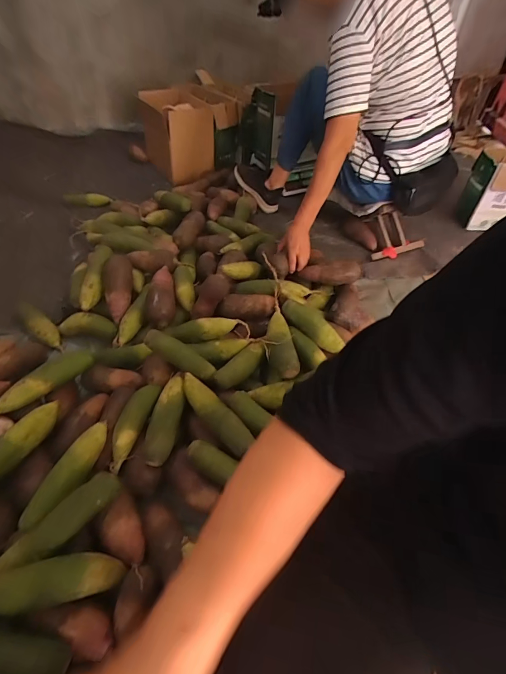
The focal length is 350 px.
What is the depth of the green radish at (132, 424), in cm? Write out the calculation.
Opposite edges: (157, 385), (111, 472)
Real span ≈ 19.9 cm
Apparent span = √((157 - 111)² + (472 - 385)²) = 98 px
Distance = focal length · real span / apparent span = 350 · 19.9 / 98 = 71.1 cm
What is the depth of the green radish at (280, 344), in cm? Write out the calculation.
Opposite edges: (273, 312), (293, 378)
Real span ≈ 15.8 cm
Apparent span = √((293 - 273)² + (378 - 312)²) = 69 px
Distance = focal length · real span / apparent span = 350 · 15.8 / 69 = 80.1 cm
